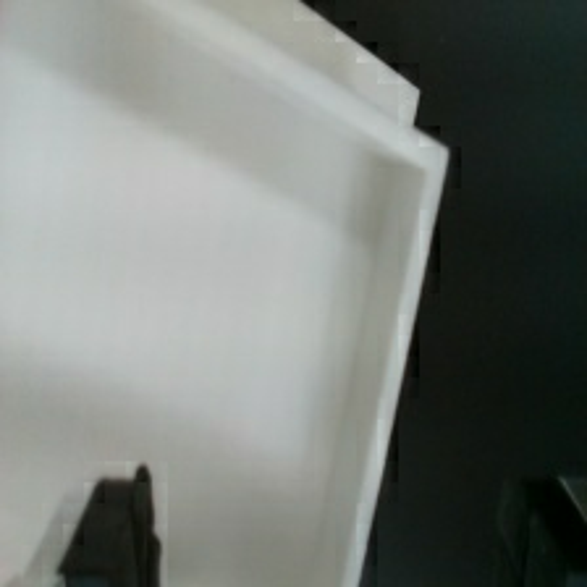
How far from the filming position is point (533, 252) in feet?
0.75

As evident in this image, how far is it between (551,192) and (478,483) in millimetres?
99

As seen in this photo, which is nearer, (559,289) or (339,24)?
(339,24)

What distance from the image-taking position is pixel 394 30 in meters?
0.21

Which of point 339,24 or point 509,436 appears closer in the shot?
point 339,24

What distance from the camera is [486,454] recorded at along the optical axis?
23.7 cm

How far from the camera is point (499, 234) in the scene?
22.4cm

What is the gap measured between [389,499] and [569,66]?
162 mm

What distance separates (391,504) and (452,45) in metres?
0.14

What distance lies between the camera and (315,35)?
0.17 metres

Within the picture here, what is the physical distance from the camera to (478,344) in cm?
23.0

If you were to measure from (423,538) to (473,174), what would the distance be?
0.387 feet

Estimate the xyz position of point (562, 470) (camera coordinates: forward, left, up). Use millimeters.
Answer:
(245, -156, -60)

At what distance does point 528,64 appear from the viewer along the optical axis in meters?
0.22

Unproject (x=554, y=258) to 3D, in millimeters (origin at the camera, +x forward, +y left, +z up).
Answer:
(229, -142, 10)

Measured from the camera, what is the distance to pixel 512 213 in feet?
0.73

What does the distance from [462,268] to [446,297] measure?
0.01 meters

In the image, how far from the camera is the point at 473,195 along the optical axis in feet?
0.72

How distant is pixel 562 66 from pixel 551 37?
1.1cm

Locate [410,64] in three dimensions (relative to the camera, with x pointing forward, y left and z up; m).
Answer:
(0.209, -0.057, 0.064)
